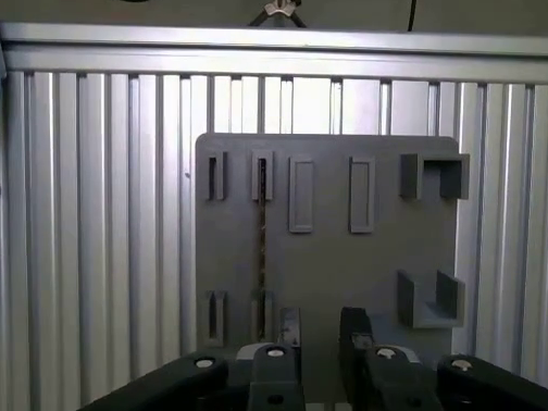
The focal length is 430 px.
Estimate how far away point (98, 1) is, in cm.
109.6
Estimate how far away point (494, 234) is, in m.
0.351
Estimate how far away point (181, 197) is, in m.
0.337
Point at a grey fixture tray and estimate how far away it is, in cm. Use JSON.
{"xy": [361, 207], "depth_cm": 33.1}
